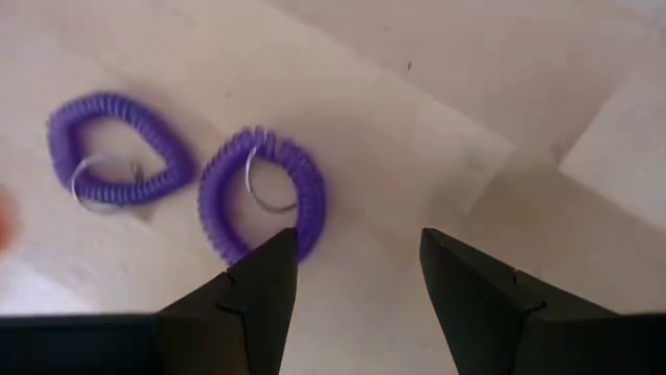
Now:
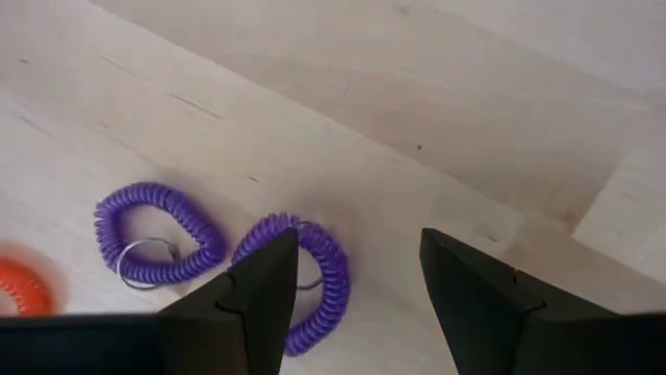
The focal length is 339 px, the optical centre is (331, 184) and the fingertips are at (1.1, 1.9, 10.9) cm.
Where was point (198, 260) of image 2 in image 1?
[163, 181]
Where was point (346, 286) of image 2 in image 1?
[322, 212]
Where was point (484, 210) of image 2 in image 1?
[473, 139]
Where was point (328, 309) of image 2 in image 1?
[301, 235]
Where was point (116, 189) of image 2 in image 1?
[71, 97]
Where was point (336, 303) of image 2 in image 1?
[310, 229]
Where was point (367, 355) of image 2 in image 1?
[340, 288]
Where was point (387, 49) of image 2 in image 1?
out of view
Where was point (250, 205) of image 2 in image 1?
[221, 121]
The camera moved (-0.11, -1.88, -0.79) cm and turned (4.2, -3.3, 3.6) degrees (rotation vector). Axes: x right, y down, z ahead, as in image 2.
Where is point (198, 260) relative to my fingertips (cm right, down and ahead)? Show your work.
Match in image 1: (163, 181)
Lens distortion: small
Corrected for the turn = (163, 181) rotated by (-4.2, 3.3, -3.6) degrees = (187, 215)
Parallax in y = 215 − 260 = -45 px
Pixels from centre = 215 − 184 = 31 px
Depth = (focal length × move down − pixels from centre × move ahead) ÷ parallax = (339 × (-1.88) − 31 × (-0.79)) ÷ (-45) = (-637.32 − (-24.49)) ÷ (-45) = -612.83 ÷ (-45) = 13.6 cm
Right of the camera = (x − centre x) × depth ÷ focal length = (198 − 331) × 13.6 ÷ 339 = -5.3 cm
Down from the camera = (y − centre y) × depth ÷ focal length = (260 − 184) × 13.6 ÷ 339 = 3.0 cm
From the fingertips = (right, down, depth) − fingertips = (-5.3, 3.0, 13.6) − (1.1, 1.9, 10.9) = (-6.4, 1.1, 2.7) cm
Would the fingertips close on that exact spot? no
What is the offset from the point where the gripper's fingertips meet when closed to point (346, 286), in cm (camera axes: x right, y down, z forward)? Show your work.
Match in image 1: (322, 212)
Lens distortion: small
Corrected for the turn = (322, 212) rotated by (-4.2, 3.3, -3.6) degrees = (344, 237)
Parallax in y = 237 − 286 = -49 px
Pixels from centre = 237 − 184 = 53 px
Depth = (focal length × move down − pixels from centre × move ahead) ÷ parallax = (339 × (-1.88) − 53 × (-0.79)) ÷ (-49) = (-637.32 − (-41.87)) ÷ (-49) = -595.45 ÷ (-49) = 12.2 cm
Right of the camera = (x − centre x) × depth ÷ focal length = (346 − 331) × 12.2 ÷ 339 = 0.5 cm
Down from the camera = (y − centre y) × depth ÷ focal length = (286 − 184) × 12.2 ÷ 339 = 3.7 cm
From the fingertips = (right, down, depth) − fingertips = (0.5, 3.7, 12.2) − (1.1, 1.9, 10.9) = (-0.6, 1.8, 1.3) cm
Would the fingertips close on that exact spot? no
